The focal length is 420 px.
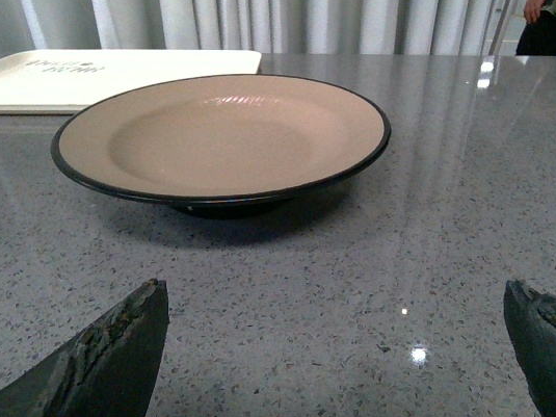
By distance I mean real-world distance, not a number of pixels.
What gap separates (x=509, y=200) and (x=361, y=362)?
188mm

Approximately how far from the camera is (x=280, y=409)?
0.161 meters

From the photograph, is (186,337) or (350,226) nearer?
(186,337)

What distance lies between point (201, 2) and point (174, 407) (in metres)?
0.638

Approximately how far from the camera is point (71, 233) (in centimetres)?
26.3

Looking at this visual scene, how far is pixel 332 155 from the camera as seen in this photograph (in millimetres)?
284

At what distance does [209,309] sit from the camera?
0.206 m

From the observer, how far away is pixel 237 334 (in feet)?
0.629

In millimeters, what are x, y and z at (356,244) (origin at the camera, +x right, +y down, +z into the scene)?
(48, 22, 248)

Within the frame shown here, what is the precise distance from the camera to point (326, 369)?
17.5cm

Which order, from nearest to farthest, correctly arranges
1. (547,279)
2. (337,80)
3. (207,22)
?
(547,279) < (337,80) < (207,22)

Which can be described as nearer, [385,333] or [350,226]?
[385,333]

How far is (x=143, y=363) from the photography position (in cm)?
8.9

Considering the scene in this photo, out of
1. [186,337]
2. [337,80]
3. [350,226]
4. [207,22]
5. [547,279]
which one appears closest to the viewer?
[186,337]

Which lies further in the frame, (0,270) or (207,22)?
(207,22)

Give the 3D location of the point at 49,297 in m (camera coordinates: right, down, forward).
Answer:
(-0.117, 0.046, 0.215)

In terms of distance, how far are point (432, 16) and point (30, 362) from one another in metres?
0.726

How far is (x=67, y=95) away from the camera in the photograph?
19.71 inches

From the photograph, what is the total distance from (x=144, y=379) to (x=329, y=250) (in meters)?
0.163

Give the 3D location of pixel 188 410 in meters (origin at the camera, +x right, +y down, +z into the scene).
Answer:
(-0.034, 0.077, 0.161)

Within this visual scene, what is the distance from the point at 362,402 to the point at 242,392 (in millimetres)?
47

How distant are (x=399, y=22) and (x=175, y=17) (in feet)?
1.240

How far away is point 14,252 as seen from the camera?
0.248 m
